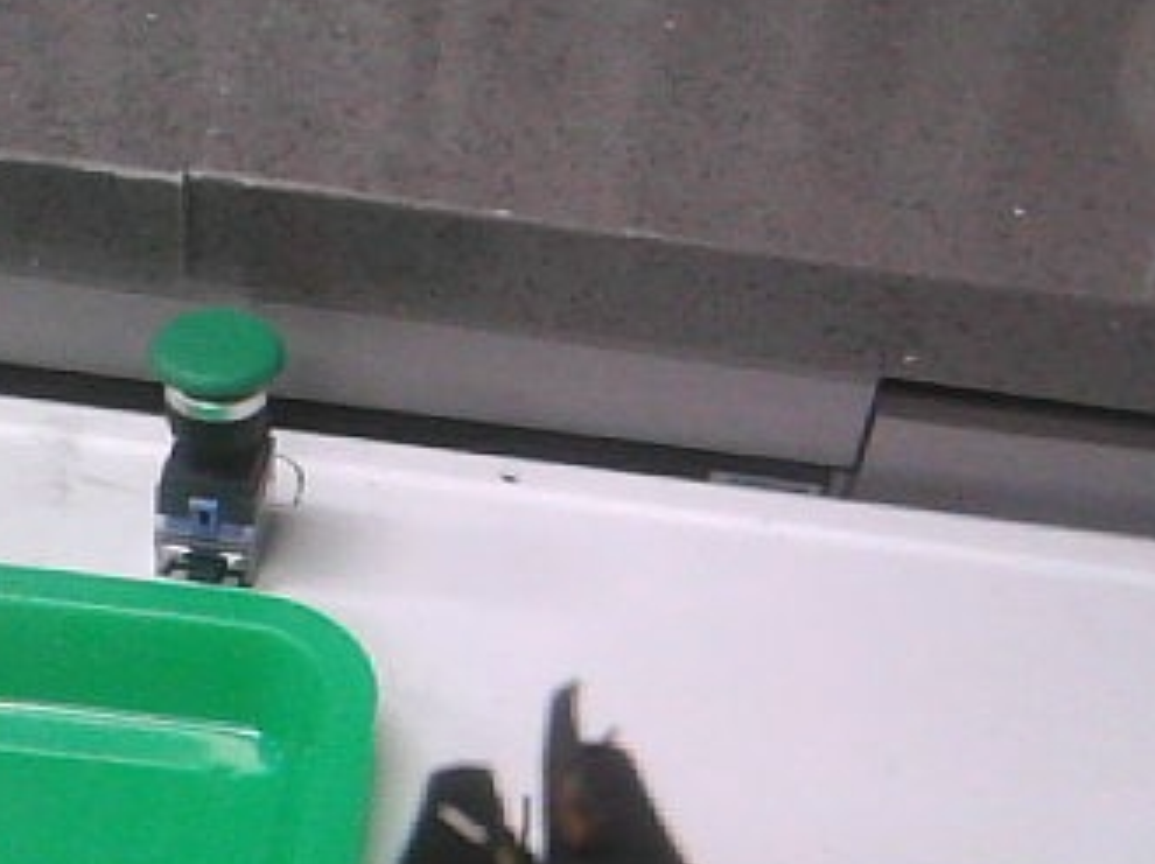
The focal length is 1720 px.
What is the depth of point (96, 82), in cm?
56.4
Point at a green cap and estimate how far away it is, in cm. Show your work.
Location: (215, 355)
Opposite edges: (152, 355), (285, 355)
Size in pixels = 285 - 152 = 133 px
Actual size ≈ 3.7 cm
Depth = focal length × actual size / size in pixels = 1720 × 3.7 / 133 = 47.8 cm
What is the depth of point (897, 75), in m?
0.645
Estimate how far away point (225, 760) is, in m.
0.458
